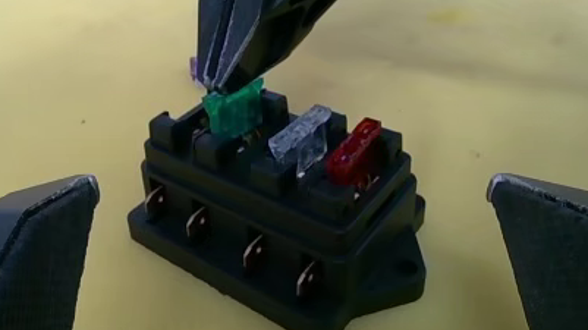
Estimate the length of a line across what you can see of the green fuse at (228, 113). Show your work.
Physical span ≈ 1.3 cm
Endpoints: (209, 120), (259, 104)
Apparent span = √((259 - 209)² + (120 - 104)²) = 52 px
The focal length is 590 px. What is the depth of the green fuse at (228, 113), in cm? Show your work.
Depth = focal length × physical span / apparent span = 590 × 1.3 / 52 = 14.8 cm
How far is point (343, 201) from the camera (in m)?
0.122
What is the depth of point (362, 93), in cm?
21.4
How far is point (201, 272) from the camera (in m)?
0.145
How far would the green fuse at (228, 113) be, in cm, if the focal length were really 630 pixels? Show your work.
Depth = focal length × physical span / apparent span = 630 × 1.3 / 52 = 15.8 cm
